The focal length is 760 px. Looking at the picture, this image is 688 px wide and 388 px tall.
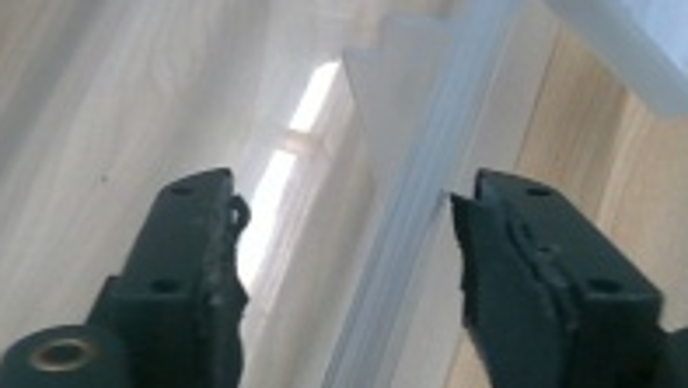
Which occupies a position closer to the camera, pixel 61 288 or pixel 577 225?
pixel 577 225

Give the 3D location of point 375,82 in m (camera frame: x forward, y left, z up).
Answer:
(0.226, -0.009, 0.032)

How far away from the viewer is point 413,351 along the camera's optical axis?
18.7 centimetres

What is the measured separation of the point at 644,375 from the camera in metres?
0.080

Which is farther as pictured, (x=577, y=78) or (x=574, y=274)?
(x=577, y=78)

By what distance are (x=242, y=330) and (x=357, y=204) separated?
1.84 inches

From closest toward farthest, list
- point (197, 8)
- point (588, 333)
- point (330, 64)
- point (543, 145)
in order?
point (588, 333), point (543, 145), point (330, 64), point (197, 8)

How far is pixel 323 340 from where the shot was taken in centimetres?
19.3

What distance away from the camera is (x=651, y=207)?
195 millimetres

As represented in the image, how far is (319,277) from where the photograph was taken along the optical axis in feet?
0.660

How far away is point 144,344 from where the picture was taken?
0.078 m

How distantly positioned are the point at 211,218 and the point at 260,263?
0.108 metres

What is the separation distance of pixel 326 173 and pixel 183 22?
8.0 centimetres

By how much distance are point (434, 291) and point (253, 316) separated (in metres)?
0.048

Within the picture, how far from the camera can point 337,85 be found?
9.11 inches

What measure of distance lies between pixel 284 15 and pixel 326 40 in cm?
1.8

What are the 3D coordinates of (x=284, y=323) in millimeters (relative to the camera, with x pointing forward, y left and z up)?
(196, 16, -34)

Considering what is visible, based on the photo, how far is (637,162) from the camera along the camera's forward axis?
20.2 cm

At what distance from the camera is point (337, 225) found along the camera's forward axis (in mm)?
208

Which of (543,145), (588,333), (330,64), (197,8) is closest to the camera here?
(588,333)

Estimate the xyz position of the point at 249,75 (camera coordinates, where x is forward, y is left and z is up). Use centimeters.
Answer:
(23.9, 3.0, 3.7)

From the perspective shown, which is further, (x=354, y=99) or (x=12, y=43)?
(x=12, y=43)
